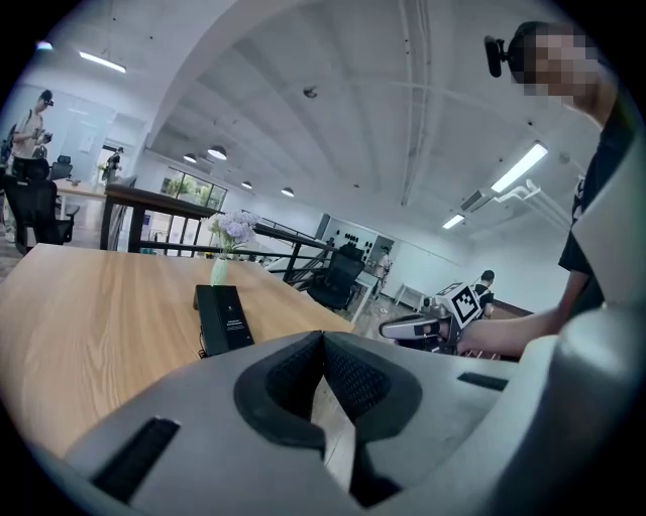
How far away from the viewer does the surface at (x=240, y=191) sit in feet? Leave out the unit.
21.0
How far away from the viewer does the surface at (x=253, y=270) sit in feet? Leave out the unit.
2.9
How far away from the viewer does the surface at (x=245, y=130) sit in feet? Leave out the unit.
10.7
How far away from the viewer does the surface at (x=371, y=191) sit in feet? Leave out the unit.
16.4
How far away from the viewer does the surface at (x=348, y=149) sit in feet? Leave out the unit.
10.9
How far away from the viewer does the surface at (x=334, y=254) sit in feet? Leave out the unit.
7.7
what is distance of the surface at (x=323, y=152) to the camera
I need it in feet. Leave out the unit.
12.4
